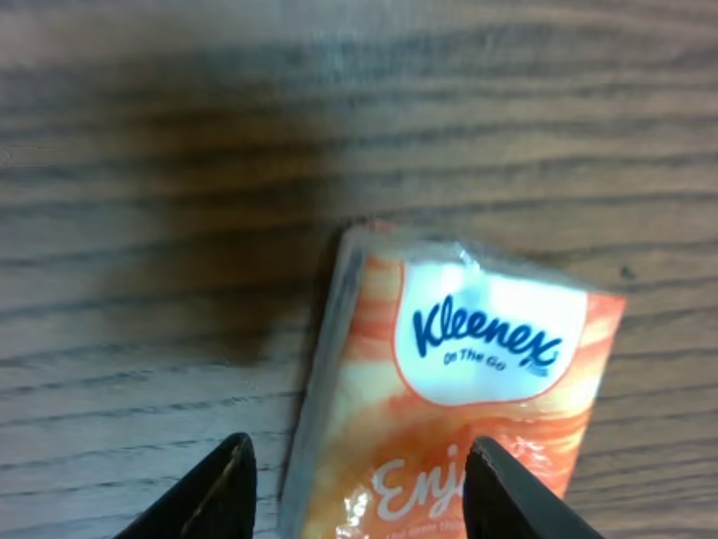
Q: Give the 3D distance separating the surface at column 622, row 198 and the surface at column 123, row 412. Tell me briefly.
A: They're about 12.1 cm apart.
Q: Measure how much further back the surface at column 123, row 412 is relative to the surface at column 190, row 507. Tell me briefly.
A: It's 4.4 cm deeper.
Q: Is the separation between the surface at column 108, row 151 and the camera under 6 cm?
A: No.
